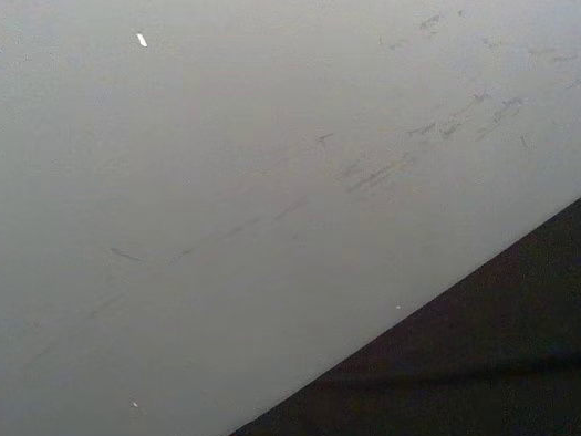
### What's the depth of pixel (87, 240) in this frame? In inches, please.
13.5 inches

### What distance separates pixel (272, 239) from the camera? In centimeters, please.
40.3 centimeters

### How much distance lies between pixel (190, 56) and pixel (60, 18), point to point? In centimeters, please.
9.9 centimeters

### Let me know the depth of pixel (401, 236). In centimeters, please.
45.5 centimeters

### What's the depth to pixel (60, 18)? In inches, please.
12.5 inches

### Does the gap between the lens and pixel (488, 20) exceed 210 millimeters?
Yes

